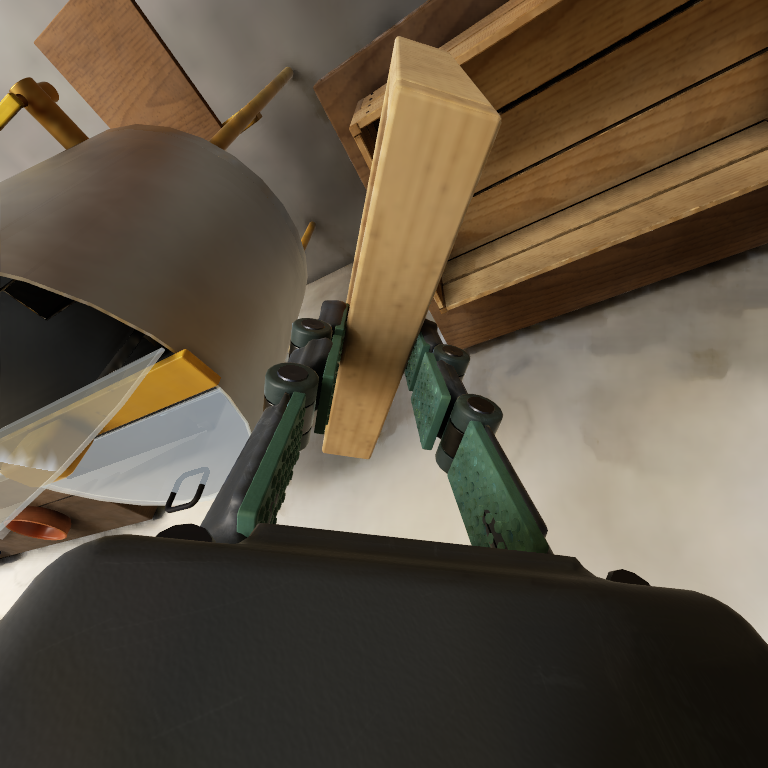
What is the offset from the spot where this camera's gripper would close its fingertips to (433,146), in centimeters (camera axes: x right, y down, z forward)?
(1.8, -5.4, -6.2)

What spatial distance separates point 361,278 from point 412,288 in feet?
0.066

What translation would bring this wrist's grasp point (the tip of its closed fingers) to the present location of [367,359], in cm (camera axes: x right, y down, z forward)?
(-0.5, 0.4, 0.2)

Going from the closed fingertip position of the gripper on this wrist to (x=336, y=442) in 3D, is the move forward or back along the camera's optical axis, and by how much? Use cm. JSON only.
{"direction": "forward", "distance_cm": 5.4}

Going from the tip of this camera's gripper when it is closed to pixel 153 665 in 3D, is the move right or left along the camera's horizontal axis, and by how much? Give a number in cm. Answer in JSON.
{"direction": "left", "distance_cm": 1.7}

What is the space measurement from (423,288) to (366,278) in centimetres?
2.3

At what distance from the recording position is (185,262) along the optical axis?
39.3cm

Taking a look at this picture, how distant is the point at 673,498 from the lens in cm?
44.3

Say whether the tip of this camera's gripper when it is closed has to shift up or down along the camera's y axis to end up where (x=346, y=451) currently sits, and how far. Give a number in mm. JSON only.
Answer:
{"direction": "down", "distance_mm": 58}

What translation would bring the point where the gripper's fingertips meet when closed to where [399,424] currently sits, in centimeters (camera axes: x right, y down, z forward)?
(3.4, 9.7, 56.0)

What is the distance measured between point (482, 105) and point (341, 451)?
0.605 ft

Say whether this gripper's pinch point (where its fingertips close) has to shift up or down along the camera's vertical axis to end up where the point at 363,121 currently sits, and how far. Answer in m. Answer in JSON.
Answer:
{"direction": "up", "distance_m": 0.230}

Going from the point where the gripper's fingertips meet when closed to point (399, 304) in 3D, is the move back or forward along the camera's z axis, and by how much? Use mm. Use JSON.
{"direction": "back", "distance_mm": 21}

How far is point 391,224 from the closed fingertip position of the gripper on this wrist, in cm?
5.9

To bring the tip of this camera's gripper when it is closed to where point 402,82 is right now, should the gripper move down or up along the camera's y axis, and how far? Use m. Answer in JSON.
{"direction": "up", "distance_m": 0.067}

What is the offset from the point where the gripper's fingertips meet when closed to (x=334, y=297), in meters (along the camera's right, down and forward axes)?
(-0.162, -0.273, 1.053)

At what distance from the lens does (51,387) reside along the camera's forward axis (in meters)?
0.598

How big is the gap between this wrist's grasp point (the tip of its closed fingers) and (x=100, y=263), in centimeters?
31.2

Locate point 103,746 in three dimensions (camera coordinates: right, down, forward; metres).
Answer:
(-0.021, 0.027, 0.027)

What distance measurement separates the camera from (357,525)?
0.631 metres
